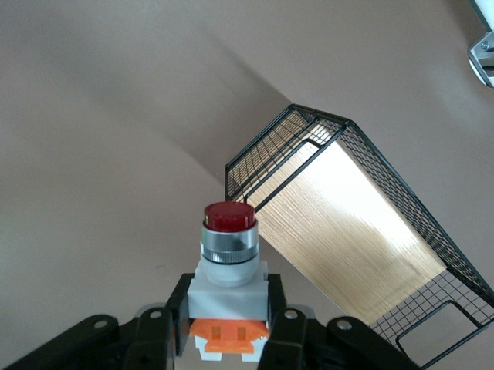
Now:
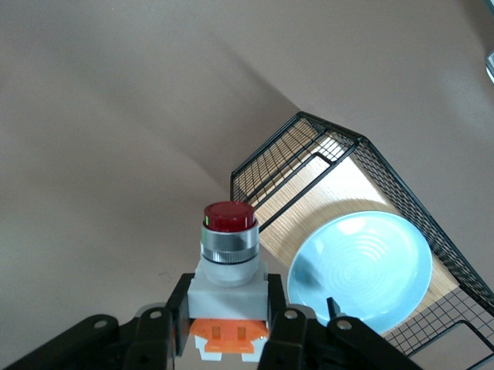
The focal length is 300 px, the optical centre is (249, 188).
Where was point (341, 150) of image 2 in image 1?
[329, 135]
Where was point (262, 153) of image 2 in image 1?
[255, 144]
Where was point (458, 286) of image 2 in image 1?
[445, 269]
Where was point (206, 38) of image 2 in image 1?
[199, 33]
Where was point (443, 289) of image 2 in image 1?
[431, 272]
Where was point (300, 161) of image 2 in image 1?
[291, 148]
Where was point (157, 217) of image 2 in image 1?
[153, 210]
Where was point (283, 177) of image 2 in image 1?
[275, 164]
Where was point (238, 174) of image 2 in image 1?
[232, 166]
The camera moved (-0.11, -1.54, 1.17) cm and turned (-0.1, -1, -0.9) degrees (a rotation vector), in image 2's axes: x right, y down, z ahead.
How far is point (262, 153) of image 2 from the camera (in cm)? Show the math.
Match in image 1: (255, 144)
Lens distortion: small
Without the rotation = (255, 144) rotated by (0.1, 1, 0.9) degrees = (261, 144)
Shift in y = 144 - 153 = -9 px, too small to triangulate
Estimated depth ≈ 48.4 cm
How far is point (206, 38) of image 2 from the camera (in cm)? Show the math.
Match in image 1: (199, 33)
Lens distortion: small
Without the rotation = (199, 33) rotated by (0.1, 1, 0.9) degrees = (207, 32)
Shift in y = 32 - 38 = -6 px, too small to triangulate
Estimated depth ≈ 44.0 cm
